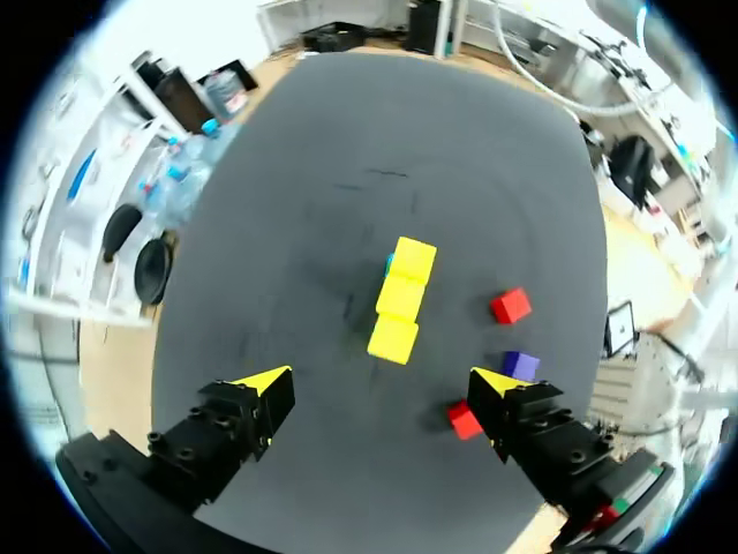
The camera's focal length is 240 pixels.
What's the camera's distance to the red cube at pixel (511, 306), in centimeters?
23.2 cm.
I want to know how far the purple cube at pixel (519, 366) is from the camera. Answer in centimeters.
21.8 cm.
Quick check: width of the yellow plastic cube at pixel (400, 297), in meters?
0.031 m.
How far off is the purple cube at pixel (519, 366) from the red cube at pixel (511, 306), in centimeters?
6.7 cm.
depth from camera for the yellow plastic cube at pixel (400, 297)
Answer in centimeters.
17.7 cm.
